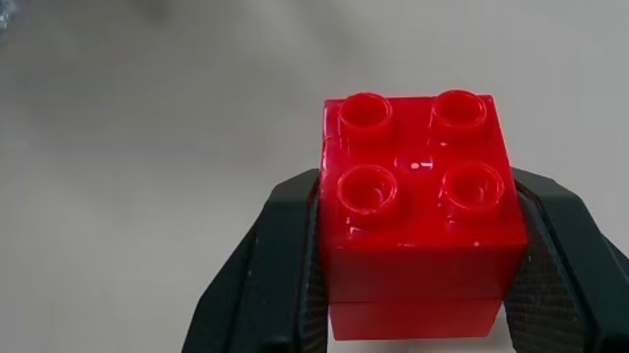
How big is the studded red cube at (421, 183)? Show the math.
Physical span ≈ 4.2 cm
Endpoints: (419, 97), (426, 335)
Apparent span = √((426 − 419)² + (335 − 97)²) = 238 px
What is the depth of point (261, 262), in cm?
6.7
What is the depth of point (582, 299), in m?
0.063
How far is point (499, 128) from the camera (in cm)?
8.7
